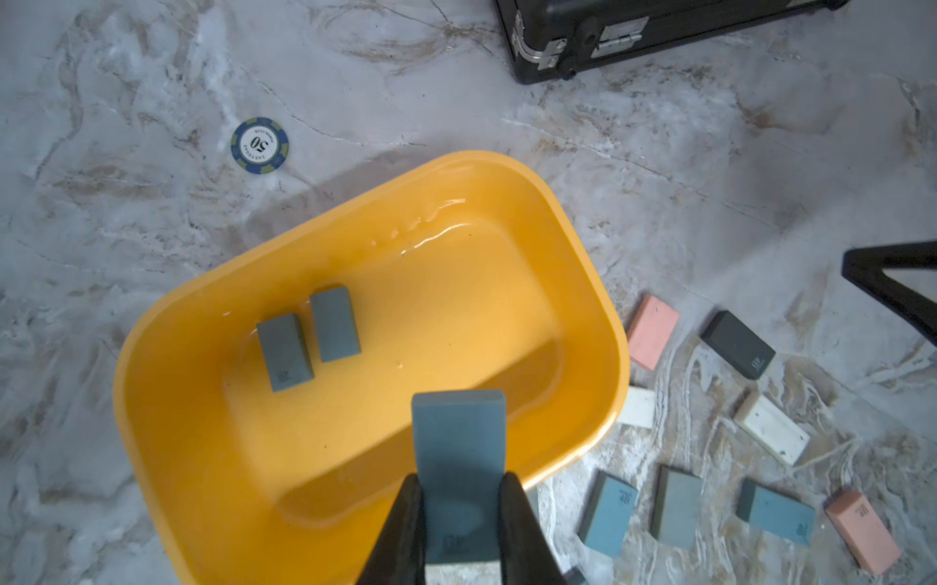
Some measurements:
**To push the poker chip at (x=258, y=141) closer to the blue-grey eraser at (x=769, y=510), which way in the camera image should the gripper shove it, right or left?**
right

**If a zoomed-in crop is centered on the blue-grey eraser at (x=769, y=510) and I want it on the poker chip at (x=258, y=141) instead, which way do I slide the crop, right or left?**
left

